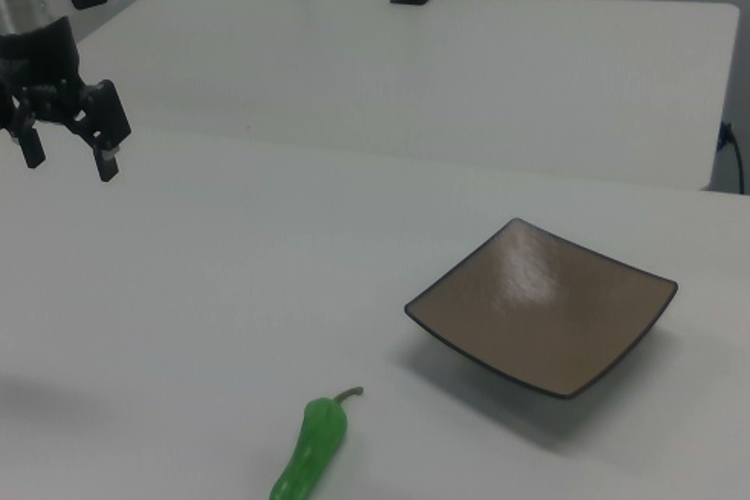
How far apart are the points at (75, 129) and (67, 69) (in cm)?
5.8
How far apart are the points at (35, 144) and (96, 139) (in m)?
0.102
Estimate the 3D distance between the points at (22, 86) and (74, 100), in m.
0.048
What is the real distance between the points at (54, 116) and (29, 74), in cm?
6.3
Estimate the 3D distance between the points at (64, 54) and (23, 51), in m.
0.039
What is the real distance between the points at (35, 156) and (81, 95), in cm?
12.2
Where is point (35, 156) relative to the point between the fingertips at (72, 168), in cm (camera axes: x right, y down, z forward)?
-4.0, -1.3, 1.2
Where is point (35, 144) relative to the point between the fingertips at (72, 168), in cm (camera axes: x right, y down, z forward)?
-4.0, -2.5, 1.0
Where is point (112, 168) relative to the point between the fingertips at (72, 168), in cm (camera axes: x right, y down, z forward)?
4.7, 0.1, -3.5
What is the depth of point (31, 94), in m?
0.880
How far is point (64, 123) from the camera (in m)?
0.874
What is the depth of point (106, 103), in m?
0.856
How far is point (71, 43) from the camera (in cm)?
85.1
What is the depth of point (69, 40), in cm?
84.8
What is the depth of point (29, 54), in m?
0.823
